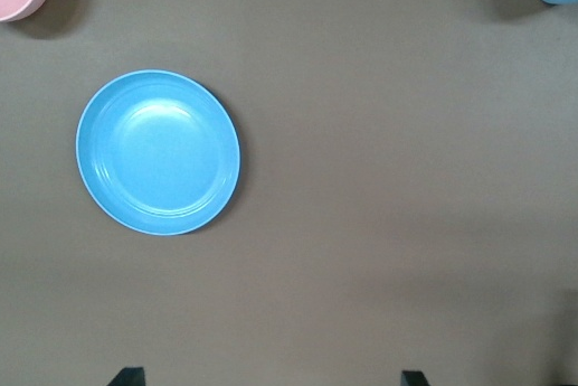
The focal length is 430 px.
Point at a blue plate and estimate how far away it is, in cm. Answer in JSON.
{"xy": [158, 142], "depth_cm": 53.3}
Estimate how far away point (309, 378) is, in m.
0.617
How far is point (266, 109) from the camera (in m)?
0.528
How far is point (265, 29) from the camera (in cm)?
50.6
